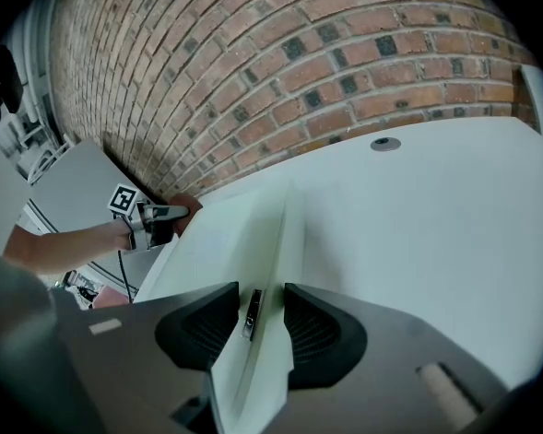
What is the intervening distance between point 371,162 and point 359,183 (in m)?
0.06

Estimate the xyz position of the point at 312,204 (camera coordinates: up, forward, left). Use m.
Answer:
(0.021, 0.221, -0.066)

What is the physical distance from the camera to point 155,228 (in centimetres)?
28.0

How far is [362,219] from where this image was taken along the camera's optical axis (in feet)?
0.51

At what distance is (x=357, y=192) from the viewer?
0.607ft

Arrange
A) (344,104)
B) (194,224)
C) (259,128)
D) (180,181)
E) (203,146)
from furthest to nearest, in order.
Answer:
(180,181)
(203,146)
(259,128)
(344,104)
(194,224)

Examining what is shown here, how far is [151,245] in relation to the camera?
0.895ft

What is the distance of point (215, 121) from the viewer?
1.111 feet

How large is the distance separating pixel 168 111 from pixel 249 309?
57.6cm

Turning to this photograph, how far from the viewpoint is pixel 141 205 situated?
0.24m

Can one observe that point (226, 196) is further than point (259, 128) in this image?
Yes

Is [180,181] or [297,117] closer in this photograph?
[297,117]

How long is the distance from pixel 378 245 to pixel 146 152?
2.841 feet

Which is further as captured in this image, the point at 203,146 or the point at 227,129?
the point at 203,146

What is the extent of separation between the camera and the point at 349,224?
16.3 cm

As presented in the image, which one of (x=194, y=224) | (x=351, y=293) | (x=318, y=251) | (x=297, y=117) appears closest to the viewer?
(x=351, y=293)

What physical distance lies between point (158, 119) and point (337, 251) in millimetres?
653

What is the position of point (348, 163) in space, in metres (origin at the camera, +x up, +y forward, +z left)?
(0.099, 0.233, -0.143)

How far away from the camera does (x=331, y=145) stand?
0.31 metres

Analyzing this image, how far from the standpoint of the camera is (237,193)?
1.361ft

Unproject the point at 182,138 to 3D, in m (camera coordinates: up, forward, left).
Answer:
(0.281, 0.401, 0.312)

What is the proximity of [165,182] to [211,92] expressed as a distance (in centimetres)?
57.9

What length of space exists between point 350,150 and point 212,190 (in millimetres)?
548
